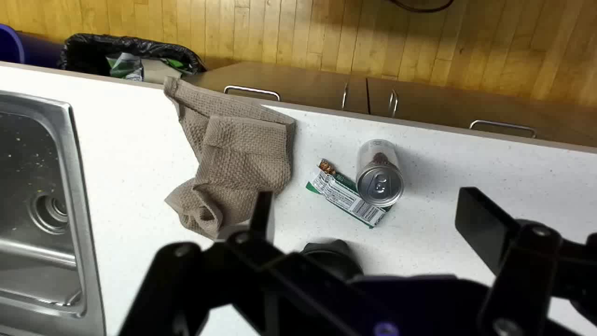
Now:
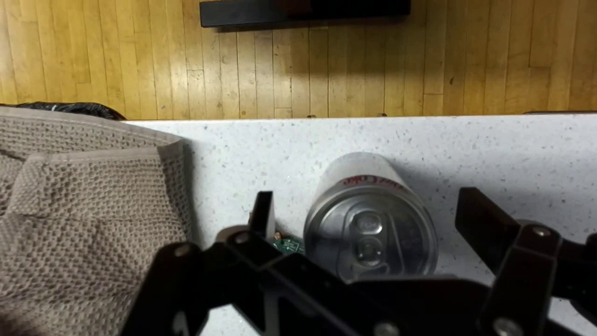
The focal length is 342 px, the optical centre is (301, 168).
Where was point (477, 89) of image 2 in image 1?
[481, 61]
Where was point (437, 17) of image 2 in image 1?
out of view
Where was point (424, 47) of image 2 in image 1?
[445, 17]
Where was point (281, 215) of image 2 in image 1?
[336, 162]
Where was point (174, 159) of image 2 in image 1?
[291, 130]
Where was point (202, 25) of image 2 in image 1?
out of view
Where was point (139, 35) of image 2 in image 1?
out of view
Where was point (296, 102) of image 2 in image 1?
[327, 49]
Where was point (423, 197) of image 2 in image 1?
[406, 162]
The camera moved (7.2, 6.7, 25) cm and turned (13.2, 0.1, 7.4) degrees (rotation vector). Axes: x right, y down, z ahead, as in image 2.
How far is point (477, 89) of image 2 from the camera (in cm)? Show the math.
Same point in image 1: (481, 61)
Lens distortion: small
Without the rotation = (481, 61) rotated by (-13.2, -0.1, -7.4) degrees = (462, 122)
Disparity in y = 122 - 89 = 33 px
Pixels from centre = 122 - 168 = -46 px
Depth = (focal length * move down - pixels from centre * move ahead) / disparity = (342 * 6.7 - (-46) * 25) / 33 = (2291.4 - (-1150)) / 33 = 3441.4 / 33 = 104.3 cm
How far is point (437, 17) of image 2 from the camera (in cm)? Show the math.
Same point in image 1: out of view, so can't triangulate
Estimated depth ≈ 101.0 cm
